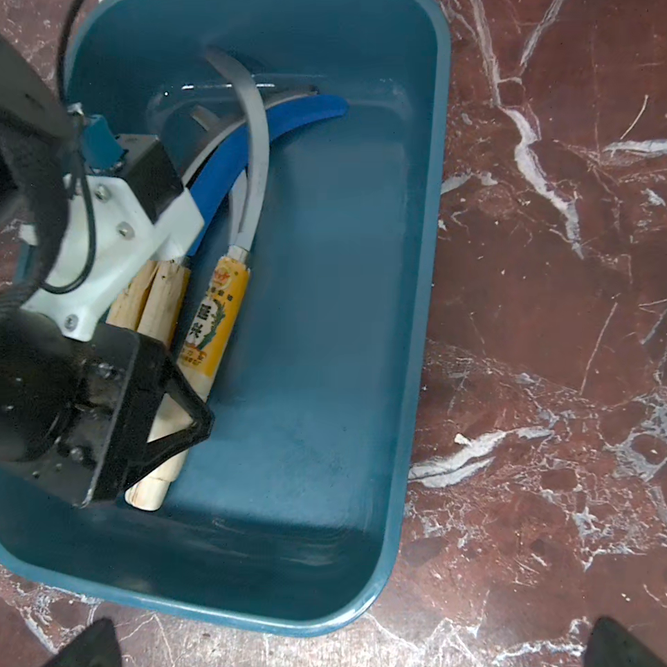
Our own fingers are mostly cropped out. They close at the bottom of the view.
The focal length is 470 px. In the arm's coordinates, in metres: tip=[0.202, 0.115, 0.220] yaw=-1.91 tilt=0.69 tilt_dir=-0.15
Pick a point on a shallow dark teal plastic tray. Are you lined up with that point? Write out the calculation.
Shallow dark teal plastic tray: pixel (266, 548)
Where the gripper would land, going straight down: (393, 551)
Error right in the picture ≈ -0.086 m
Error up in the picture ≈ -0.008 m
Picture right, in the arm's axes = (cos(yaw), sin(yaw)) = (cos(-1.91), sin(-1.91)) = (-0.333, -0.943)
Picture up, in the arm's axes = (-sin(yaw), cos(yaw)) = (0.943, -0.333)
Move = error right × picture right + error up × picture up = -0.086 × (-0.333, -0.943) + (-0.008) × (0.943, -0.333) = (0.021, 0.084) m
Goal = tip + move = (0.202, 0.115) + (0.021, 0.084) = (0.223, 0.199) m
Distance to move = √(0.021² + 0.084²) = 0.087 m
Lined up (within 0.02 m)? 0.087 ≥ 0.02, so no
